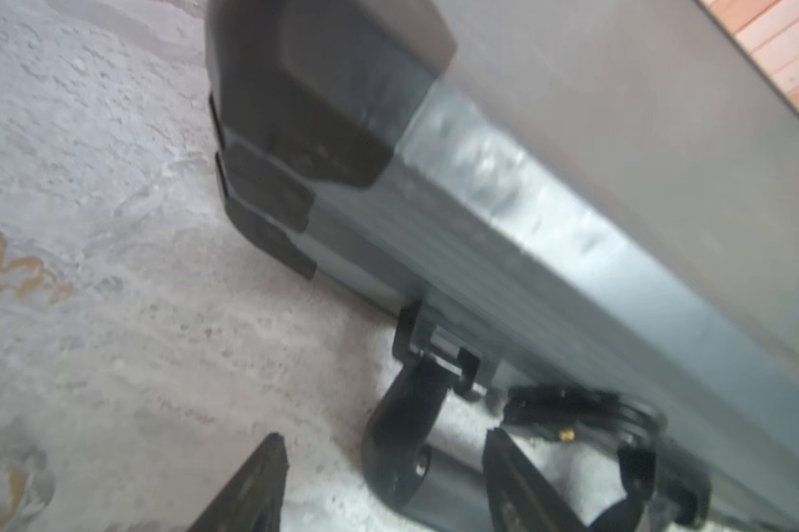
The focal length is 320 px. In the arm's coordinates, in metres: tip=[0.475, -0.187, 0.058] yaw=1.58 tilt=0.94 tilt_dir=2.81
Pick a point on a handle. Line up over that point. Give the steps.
Handle: at (402, 416)
Where the gripper would land: (362, 439)
Gap right in the picture ≈ 0.012 m
Gap up in the picture ≈ 0.007 m
Picture right, in the arm's axes = (cos(yaw), sin(yaw)) = (cos(1.58), sin(1.58)) = (-0.009, 1.000)
Picture up, in the arm's axes = (-sin(yaw), cos(yaw)) = (-1.000, -0.009)
Move = gap right × picture right + gap up × picture up = 0.012 × (-0.009, 1.000) + 0.007 × (-1.000, -0.009) = (-0.007, 0.012) m
New position = tip + move = (0.475, -0.187) + (-0.007, 0.012) = (0.468, -0.175) m
Length of the move = √((-0.007)² + 0.012²) = 0.014 m
Lined up before the move (within 0.02 m)? 0.014 < 0.02, so yes
